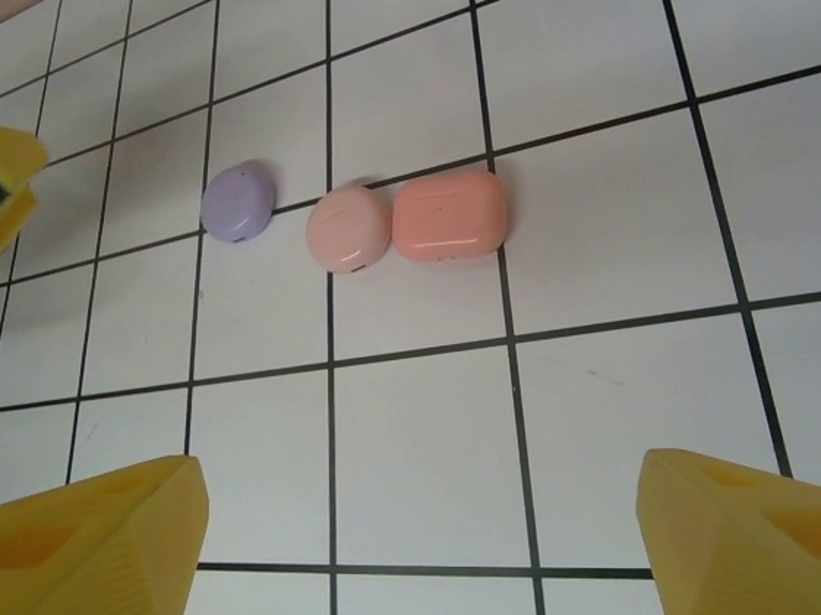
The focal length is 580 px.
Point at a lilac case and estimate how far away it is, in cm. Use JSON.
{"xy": [239, 202], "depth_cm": 36.0}
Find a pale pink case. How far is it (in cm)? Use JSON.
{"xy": [349, 229], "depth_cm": 30.9}
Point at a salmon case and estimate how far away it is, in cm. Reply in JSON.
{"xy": [448, 215], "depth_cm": 28.5}
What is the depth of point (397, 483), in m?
0.279
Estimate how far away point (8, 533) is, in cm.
6.9
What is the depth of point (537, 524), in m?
0.248
